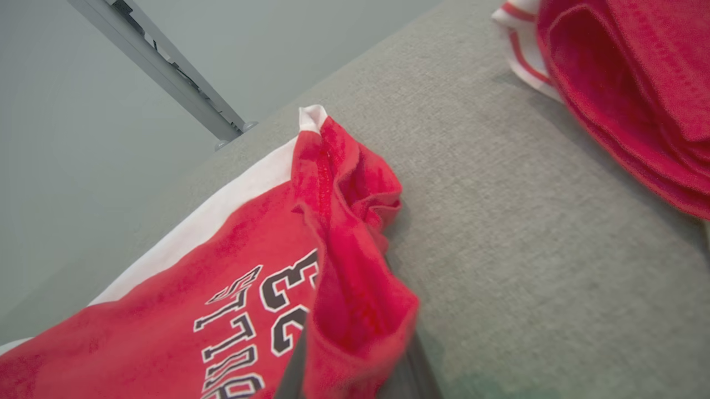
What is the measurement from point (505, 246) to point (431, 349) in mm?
41

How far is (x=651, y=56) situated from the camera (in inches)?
2.75

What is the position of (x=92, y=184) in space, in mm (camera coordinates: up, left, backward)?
(76, 537, -547)

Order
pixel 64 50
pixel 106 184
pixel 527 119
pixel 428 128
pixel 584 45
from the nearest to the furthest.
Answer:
pixel 584 45, pixel 527 119, pixel 428 128, pixel 64 50, pixel 106 184

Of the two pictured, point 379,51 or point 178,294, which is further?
point 379,51

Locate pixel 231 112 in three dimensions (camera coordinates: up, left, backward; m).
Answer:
(0.215, 0.242, -0.537)

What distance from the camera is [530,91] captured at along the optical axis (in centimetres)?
12.3

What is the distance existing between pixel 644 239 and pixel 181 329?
0.158 metres

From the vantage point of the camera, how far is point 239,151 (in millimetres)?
219

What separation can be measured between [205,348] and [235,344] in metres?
0.012

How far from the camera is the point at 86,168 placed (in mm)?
521

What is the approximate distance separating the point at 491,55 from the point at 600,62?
0.077 metres

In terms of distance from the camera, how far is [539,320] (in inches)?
3.04

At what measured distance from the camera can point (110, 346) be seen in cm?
11.2

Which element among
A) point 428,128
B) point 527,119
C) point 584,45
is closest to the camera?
point 584,45

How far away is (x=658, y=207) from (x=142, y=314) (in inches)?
7.63

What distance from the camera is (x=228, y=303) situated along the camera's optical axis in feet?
0.345

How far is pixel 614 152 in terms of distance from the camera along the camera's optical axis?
0.087 meters

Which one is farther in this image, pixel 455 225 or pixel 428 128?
pixel 428 128

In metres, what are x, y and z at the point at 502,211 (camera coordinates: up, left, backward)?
(0.004, -0.053, -0.098)

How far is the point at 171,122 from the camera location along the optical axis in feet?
1.687

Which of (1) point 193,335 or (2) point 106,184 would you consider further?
(2) point 106,184
